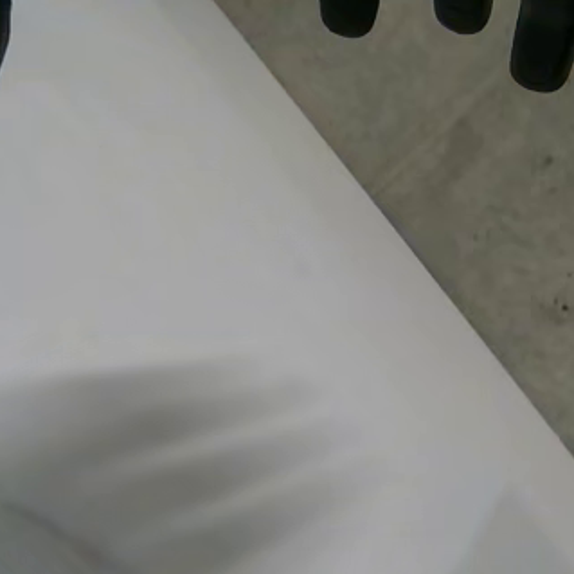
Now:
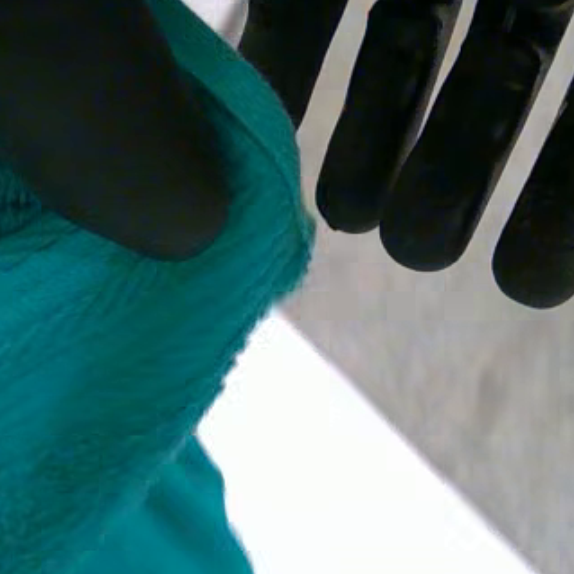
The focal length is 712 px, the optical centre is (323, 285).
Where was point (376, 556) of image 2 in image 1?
[325, 253]
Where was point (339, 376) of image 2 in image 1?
[302, 115]
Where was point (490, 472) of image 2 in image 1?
[446, 226]
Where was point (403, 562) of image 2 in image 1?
[351, 268]
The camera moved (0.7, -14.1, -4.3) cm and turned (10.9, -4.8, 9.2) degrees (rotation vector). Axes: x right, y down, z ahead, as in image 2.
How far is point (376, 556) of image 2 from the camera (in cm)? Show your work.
Match in image 1: (325, 253)
Lens distortion: small
Without the rotation = (325, 253) rotated by (-10.9, 4.8, -9.2) degrees = (391, 384)
Shift in y = 384 - 556 = -172 px
Pixels from centre = 384 - 285 = 99 px
Depth = (focal length * move down - pixels from centre * move ahead) / shift = (712 * (-14.1) - 99 * (-4.3)) / (-172) = (-10039.2 - (-425.7)) / (-172) = -9613.5 / (-172) = 55.9 cm
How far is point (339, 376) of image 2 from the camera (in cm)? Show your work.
Match in image 1: (302, 115)
Lens distortion: small
Without the rotation = (302, 115) rotated by (-10.9, 4.8, -9.2) degrees = (346, 254)
Shift in y = 254 - 376 = -122 px
Pixels from centre = 254 - 285 = -31 px
Depth = (focal length * move down - pixels from centre * move ahead) / shift = (712 * (-14.1) - (-31) * (-4.3)) / (-122) = (-10039.2 - 133.3) / (-122) = -10172.5 / (-122) = 83.4 cm
